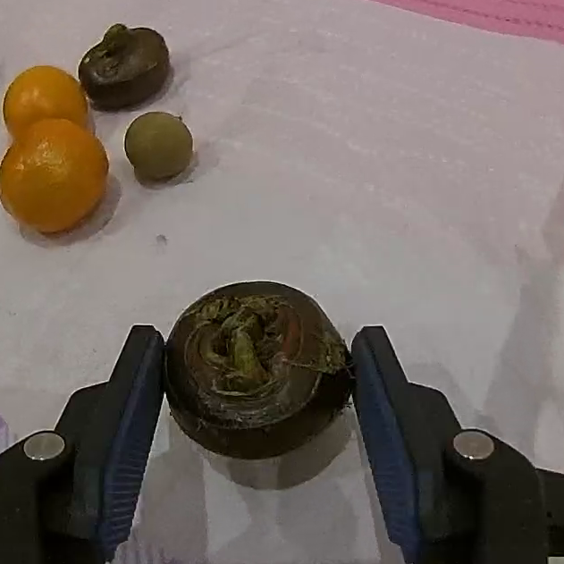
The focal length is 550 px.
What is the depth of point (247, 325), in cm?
11.3
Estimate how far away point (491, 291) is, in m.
0.15
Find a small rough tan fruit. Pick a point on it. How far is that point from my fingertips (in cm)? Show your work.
Where the fingertips would meet: pixel (263, 351), depth: about 12.9 cm
Small rough tan fruit: pixel (159, 139), depth: about 19.3 cm
Forward = object depth - fingertip depth = 19.3 - 12.9 = 6.4 cm
Right of the fingertips: about -3.6 cm
Down from the fingertips: about -5.8 cm
Straight-line distance = sqrt(forward^2 + right^2 + down^2) = sqrt(6.4^2 + (-3.6)^2 + (-5.8)^2) = 9.4 cm
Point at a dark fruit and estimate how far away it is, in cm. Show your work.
Location: (258, 366)
Edge pixels: (176, 419), (329, 321)
Apparent size = sqrt((329 - 176)^2 + (419 - 321)^2) = 182 px
Physical size: about 3.9 cm
Depth = focal length * physical size / apparent size = 550 * 3.9 / 182 = 11.8 cm
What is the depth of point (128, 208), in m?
0.20
